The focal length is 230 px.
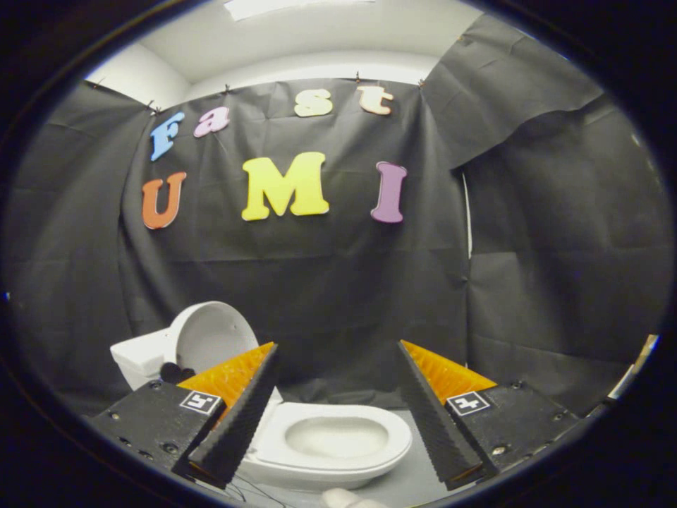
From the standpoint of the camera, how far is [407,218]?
3.313 ft

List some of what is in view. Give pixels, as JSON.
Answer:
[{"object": "tank", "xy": [140, 358]}]

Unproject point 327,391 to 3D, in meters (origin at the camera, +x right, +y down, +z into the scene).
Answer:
(-0.065, 0.876, 1.045)

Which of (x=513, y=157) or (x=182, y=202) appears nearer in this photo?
(x=513, y=157)

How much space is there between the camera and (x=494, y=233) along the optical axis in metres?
0.736

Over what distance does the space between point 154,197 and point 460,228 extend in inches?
63.89

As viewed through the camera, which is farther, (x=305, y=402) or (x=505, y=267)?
(x=305, y=402)

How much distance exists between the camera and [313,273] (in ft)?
3.367

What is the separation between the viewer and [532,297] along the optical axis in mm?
526

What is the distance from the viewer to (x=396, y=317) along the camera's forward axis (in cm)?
106.5

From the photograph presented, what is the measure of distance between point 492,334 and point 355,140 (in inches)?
45.14

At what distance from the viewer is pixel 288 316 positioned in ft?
3.393

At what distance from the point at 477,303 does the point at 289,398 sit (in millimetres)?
1167

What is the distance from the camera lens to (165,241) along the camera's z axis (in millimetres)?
953

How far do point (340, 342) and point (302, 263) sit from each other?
0.493 meters

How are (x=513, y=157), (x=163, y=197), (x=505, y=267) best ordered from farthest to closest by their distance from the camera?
(x=163, y=197)
(x=505, y=267)
(x=513, y=157)

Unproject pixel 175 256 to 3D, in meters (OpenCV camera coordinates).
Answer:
(-0.850, 0.011, 0.964)

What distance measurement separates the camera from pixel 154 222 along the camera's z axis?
94.2 centimetres
